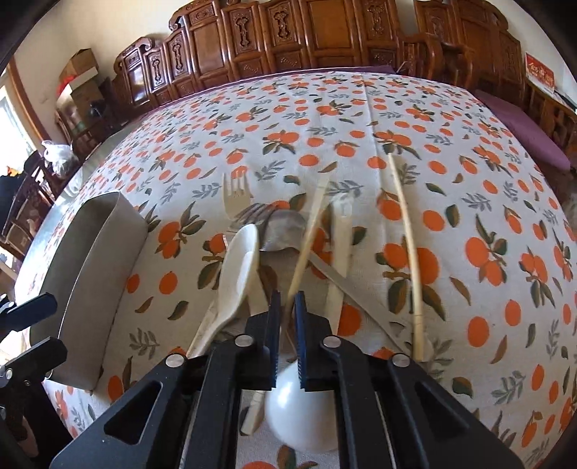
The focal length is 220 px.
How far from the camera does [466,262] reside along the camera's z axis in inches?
4.95

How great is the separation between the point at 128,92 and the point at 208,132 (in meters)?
1.763

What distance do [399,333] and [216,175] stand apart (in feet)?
0.770

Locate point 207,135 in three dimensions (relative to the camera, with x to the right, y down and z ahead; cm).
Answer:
(-13.0, -17.7, 31.6)

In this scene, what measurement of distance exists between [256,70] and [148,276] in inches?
49.44

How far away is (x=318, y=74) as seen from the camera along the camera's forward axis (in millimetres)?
426

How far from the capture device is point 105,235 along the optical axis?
5.94 inches

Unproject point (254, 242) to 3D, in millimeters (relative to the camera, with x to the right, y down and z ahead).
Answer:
(-21, -1, 136)

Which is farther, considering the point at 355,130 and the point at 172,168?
the point at 172,168

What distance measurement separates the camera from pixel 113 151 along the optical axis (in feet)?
1.580

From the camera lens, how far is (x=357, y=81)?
361mm

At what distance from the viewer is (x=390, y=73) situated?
0.671 m

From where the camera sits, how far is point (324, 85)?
366 millimetres

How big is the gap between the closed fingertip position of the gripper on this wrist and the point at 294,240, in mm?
50

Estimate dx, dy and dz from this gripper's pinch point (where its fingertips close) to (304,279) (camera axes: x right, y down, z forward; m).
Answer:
(0.011, -0.012, 0.018)

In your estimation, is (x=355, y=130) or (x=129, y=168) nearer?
(x=355, y=130)

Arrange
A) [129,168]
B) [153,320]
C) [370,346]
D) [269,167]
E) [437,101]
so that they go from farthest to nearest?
[129,168]
[437,101]
[269,167]
[153,320]
[370,346]

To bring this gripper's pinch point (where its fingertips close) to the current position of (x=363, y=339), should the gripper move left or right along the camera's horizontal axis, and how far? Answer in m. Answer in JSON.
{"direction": "right", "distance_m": 0.044}

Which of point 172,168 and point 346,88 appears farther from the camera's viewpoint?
point 346,88

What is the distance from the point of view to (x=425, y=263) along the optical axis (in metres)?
0.134

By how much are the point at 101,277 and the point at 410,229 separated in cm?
26.3

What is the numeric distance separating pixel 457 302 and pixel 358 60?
1184mm

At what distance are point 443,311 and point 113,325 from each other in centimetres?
27.3

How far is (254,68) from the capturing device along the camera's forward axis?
3.079 ft

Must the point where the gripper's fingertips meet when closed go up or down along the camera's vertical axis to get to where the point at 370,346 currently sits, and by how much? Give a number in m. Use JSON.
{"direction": "down", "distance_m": 0.024}

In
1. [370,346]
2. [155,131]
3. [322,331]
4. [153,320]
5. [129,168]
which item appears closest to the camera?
[322,331]

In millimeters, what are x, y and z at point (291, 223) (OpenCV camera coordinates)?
(3, -16, 169)
